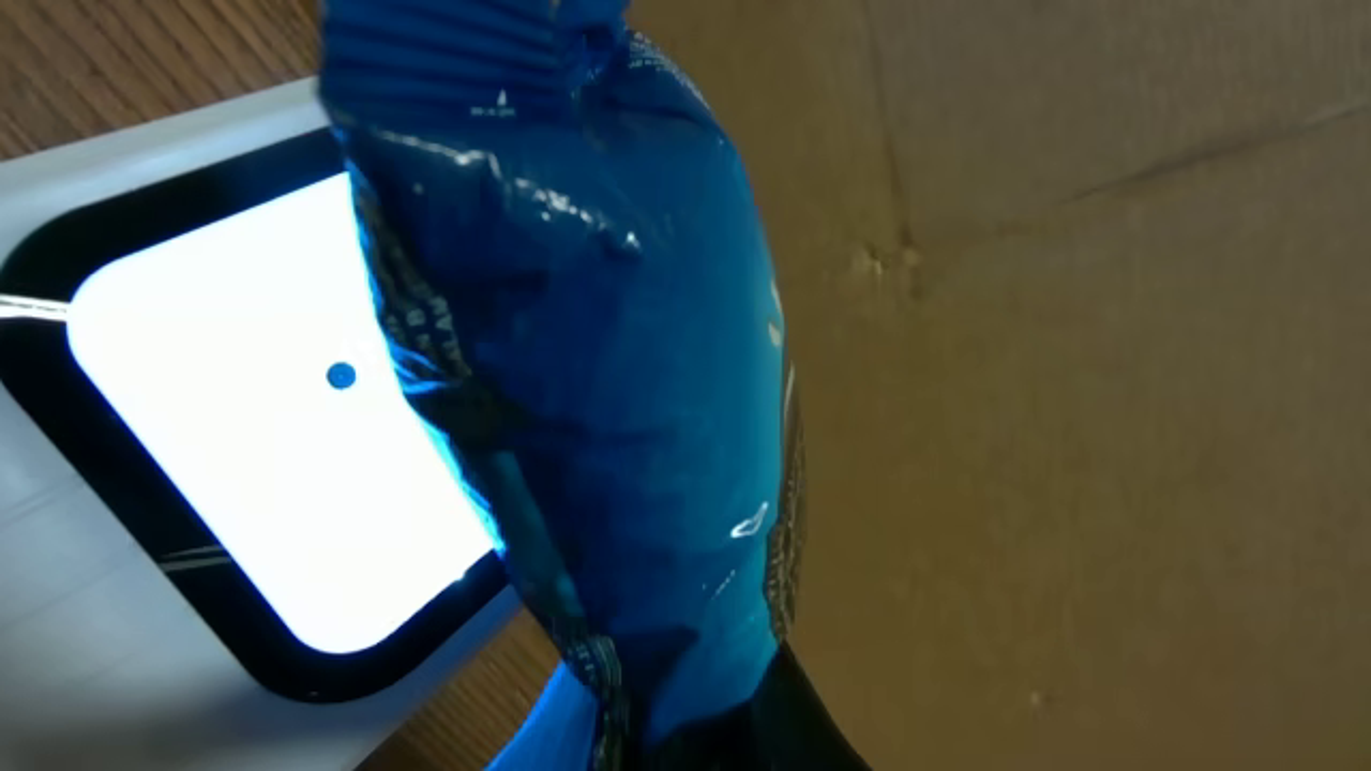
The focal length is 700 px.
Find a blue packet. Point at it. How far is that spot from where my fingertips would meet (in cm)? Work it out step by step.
Where the fingertips would meet: at (677, 637), depth ≈ 9.5 cm
Blue packet: at (568, 258), depth ≈ 5.4 cm
Ahead = object depth - fingertip depth = 5.4 - 9.5 = -4.1 cm
Right of the fingertips ≈ -0.8 cm
Down from the fingertips ≈ -4.4 cm
Distance = sqrt(ahead^2 + right^2 + down^2) = sqrt((-4.1)^2 + (-0.8)^2 + (-4.4)^2) = 6.1 cm
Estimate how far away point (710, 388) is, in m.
0.061
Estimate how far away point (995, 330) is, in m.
0.197
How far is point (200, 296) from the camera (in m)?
0.087
